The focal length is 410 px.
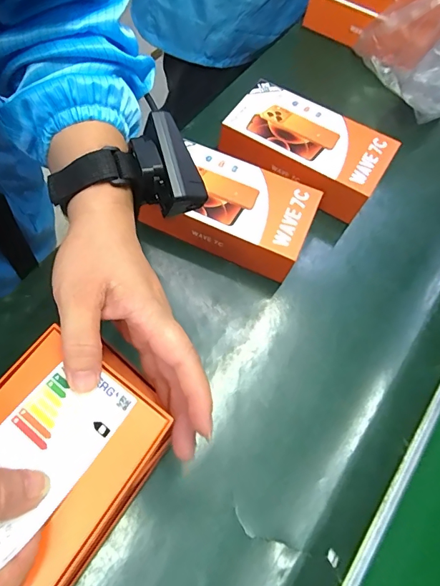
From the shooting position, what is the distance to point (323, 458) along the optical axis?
0.399 m

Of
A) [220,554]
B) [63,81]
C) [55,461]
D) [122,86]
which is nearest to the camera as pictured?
[55,461]

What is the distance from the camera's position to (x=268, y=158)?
46.5cm

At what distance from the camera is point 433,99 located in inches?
20.52

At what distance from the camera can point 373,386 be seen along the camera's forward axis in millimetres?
425

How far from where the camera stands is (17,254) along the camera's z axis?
509 mm

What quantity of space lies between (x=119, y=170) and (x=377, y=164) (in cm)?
32.5

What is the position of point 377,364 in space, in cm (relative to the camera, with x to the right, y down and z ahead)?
(14.8, 6.6, 43.4)

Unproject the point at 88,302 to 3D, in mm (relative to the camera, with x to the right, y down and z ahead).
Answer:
(-74, 5, 224)

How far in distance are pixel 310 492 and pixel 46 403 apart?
0.855ft

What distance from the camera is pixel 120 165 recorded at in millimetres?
256

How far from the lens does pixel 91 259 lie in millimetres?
231

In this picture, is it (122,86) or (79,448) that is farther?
(122,86)

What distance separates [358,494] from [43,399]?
295mm

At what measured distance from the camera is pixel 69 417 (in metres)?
0.222

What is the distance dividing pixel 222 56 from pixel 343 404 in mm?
637

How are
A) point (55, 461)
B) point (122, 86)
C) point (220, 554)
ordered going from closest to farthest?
point (55, 461) → point (122, 86) → point (220, 554)

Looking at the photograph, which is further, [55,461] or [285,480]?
[285,480]

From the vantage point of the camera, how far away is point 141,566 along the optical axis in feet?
1.164

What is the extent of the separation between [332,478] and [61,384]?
10.56 inches

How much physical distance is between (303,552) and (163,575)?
11.4cm

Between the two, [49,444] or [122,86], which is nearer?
[49,444]

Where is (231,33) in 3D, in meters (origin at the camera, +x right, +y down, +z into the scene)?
(0.019, -0.465, 0.700)
